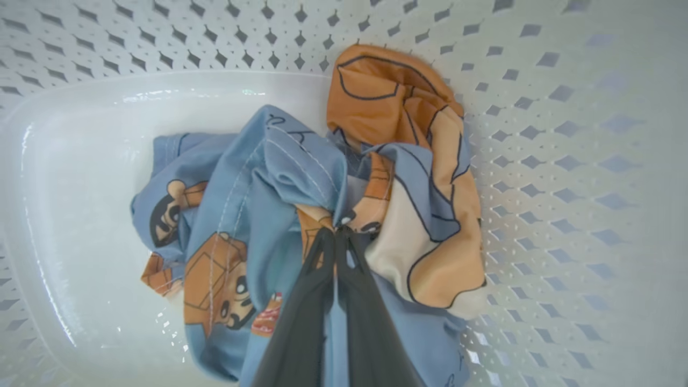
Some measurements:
Point (452, 153) vs point (611, 246), which is nearer the lens?
A: point (611, 246) B: point (452, 153)
=> A
From this vantage point, how far off is point (393, 59)?
A: 70 mm B: 307 mm C: 187 mm D: 114 mm
=> D
Tell me how far into the scene point (242, 126) sits, measured from the camera.
A: 93 mm B: 142 mm
=> B
what depth is point (265, 95) at
A: 275 mm B: 138 mm C: 1096 mm D: 549 mm
=> B
